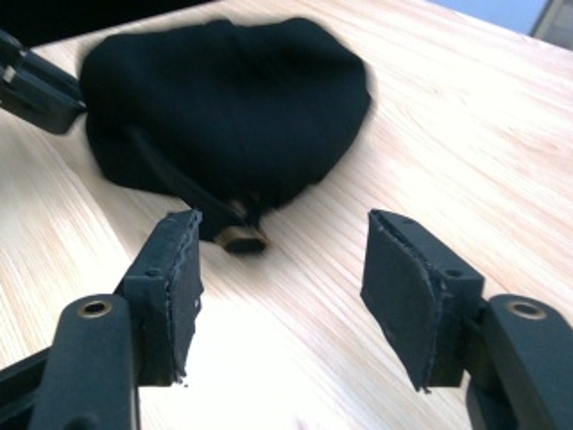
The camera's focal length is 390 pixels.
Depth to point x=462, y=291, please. 0.074 meters
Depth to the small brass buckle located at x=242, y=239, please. 0.209 meters
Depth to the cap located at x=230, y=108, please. 0.216 meters
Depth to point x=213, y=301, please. 0.194 meters
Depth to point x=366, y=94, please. 0.257 meters
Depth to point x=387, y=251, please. 0.093 meters
